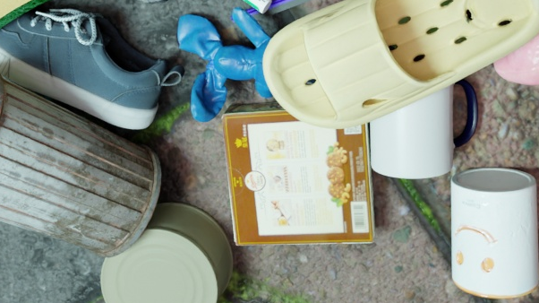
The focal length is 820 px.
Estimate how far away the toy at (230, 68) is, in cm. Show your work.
Opposite edges: (201, 15), (201, 122)
Actual size ≈ 10.5 cm
Apparent size = 122 - 15 = 107 px
Distance = focal length × actual size / apparent size = 820 × 10.5 / 107 = 80.5 cm
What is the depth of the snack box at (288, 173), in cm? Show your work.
Opposite edges: (228, 173), (372, 173)
Actual size ≈ 14.7 cm
Apparent size = 372 - 228 = 144 px
Distance = focal length × actual size / apparent size = 820 × 14.7 / 144 = 83.7 cm
